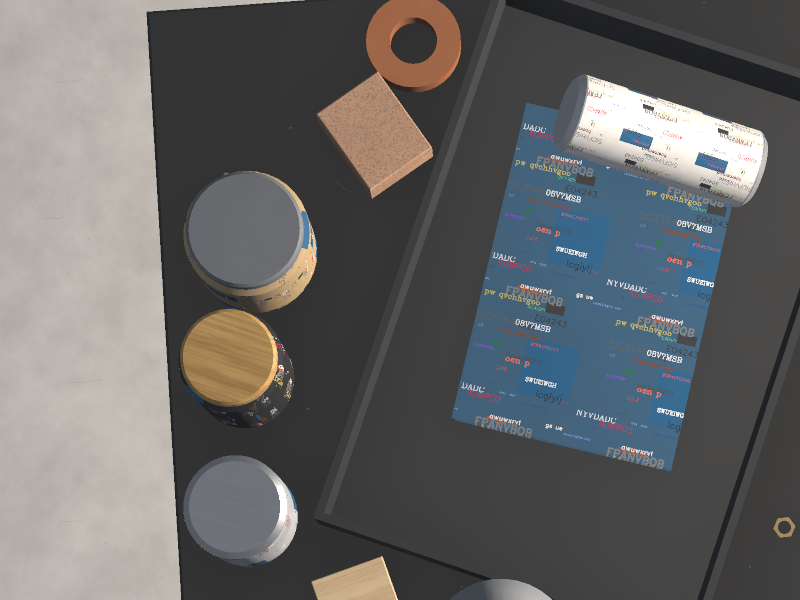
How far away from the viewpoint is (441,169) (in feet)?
6.955

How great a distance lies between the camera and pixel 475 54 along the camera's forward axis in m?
2.129

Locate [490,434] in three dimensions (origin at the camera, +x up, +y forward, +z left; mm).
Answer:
(-90, 2170, -61)

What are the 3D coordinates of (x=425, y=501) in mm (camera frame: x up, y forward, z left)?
(-135, 2166, -17)

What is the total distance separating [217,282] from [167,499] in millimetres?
1022

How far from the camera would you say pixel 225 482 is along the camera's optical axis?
6.731 ft

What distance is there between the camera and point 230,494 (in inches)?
80.73

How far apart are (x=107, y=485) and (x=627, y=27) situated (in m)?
1.090

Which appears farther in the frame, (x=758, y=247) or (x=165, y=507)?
(x=165, y=507)

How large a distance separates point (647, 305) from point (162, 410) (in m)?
1.011

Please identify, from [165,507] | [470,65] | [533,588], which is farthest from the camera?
[165,507]

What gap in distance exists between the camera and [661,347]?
7.087 ft

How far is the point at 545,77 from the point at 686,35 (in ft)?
0.384

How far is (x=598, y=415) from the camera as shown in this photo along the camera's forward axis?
7.072ft

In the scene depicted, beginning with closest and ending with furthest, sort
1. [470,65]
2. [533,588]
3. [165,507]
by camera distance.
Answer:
[533,588], [470,65], [165,507]

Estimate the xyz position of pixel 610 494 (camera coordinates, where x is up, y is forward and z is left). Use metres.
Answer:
(-0.130, 2.163, -0.141)

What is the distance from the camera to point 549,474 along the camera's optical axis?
7.105ft

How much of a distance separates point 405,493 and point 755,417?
0.240m

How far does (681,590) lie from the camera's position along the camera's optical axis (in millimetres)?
2154

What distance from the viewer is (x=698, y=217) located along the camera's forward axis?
217.0cm

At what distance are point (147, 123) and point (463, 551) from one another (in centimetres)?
106.0

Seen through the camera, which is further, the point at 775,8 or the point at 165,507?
the point at 165,507
